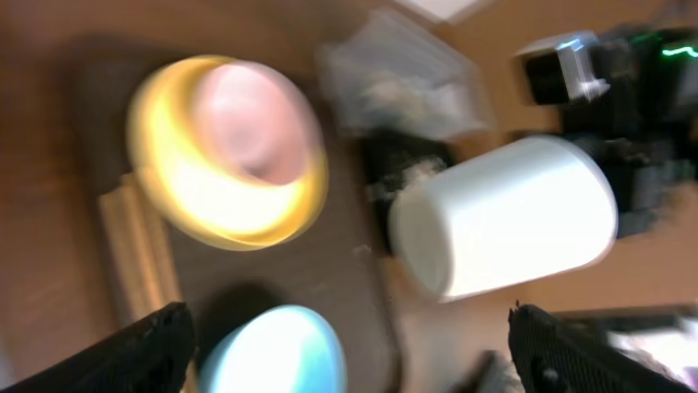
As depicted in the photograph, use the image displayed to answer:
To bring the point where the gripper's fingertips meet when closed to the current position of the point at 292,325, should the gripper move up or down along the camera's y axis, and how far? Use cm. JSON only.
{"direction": "down", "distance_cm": 7.7}

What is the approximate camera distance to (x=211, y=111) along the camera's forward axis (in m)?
0.34

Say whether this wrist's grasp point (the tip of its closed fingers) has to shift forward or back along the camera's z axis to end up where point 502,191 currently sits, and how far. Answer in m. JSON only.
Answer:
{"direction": "forward", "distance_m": 0.061}

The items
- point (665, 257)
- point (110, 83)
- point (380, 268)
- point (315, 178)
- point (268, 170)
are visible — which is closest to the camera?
point (110, 83)

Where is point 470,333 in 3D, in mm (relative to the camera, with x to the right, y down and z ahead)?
(210, 241, 625)

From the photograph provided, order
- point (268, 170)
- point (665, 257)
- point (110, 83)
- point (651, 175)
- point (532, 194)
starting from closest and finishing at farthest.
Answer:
point (532, 194)
point (651, 175)
point (110, 83)
point (268, 170)
point (665, 257)

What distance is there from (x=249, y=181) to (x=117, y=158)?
0.11 m

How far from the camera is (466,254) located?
15.7 centimetres

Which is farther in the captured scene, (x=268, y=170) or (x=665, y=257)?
(x=665, y=257)

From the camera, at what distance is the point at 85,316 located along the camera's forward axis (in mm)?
229

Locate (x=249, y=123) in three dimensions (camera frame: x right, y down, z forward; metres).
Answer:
(-0.105, -0.076, 0.364)

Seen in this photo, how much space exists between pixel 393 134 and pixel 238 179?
0.942 ft

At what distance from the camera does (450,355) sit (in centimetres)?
55.6

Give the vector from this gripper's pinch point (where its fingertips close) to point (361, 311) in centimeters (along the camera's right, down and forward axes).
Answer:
(1.3, 10.3, 33.1)

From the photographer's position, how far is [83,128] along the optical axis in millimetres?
257

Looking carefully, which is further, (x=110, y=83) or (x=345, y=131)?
(x=345, y=131)

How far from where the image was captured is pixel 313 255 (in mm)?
393

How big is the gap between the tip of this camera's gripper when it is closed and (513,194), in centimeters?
10.0

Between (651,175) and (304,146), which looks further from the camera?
(304,146)

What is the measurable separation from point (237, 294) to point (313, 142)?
20.8cm

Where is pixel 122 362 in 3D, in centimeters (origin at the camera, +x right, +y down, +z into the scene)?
(-4.6, 3.3, 7.1)

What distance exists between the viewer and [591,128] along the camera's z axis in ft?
0.80

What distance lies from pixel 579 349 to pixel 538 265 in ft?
0.36

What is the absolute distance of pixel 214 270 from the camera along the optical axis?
0.30 m

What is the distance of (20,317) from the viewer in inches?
8.20

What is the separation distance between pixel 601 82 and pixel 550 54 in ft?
0.12

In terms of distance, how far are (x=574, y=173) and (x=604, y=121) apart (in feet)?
0.37
